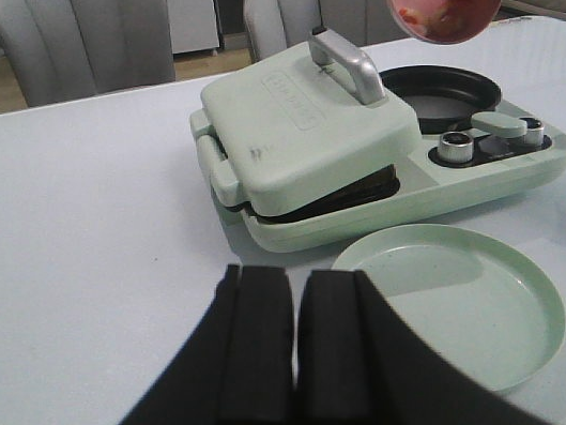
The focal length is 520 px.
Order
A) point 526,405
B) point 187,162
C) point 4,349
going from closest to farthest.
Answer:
1. point 526,405
2. point 4,349
3. point 187,162

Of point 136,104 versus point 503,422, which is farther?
point 136,104

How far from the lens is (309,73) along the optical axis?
0.55m

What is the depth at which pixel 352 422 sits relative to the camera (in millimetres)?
77

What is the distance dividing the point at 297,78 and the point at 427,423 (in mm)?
514

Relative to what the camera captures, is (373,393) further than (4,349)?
No

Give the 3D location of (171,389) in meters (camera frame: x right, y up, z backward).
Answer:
(-0.015, -0.024, -0.075)

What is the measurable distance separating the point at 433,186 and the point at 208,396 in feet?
1.42

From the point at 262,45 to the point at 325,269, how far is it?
950mm

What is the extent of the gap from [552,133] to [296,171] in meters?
0.30

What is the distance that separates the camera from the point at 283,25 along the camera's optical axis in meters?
1.37

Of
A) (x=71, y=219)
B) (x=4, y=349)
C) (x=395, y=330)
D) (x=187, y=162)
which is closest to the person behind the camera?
(x=395, y=330)

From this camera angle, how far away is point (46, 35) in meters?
1.54

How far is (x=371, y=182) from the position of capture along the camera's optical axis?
471 mm

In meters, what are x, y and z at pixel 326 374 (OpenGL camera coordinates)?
(0.007, -0.025, -0.084)

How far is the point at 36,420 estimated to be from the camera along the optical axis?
38.2cm

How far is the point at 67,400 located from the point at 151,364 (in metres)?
0.06

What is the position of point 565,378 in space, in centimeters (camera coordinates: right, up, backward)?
(19.9, -11.6, -37.2)

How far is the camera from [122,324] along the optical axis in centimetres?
45.1

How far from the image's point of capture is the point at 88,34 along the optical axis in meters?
1.62

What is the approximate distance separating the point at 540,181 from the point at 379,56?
51.3 centimetres

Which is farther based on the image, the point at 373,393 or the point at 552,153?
the point at 552,153

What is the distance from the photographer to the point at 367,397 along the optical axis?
81mm
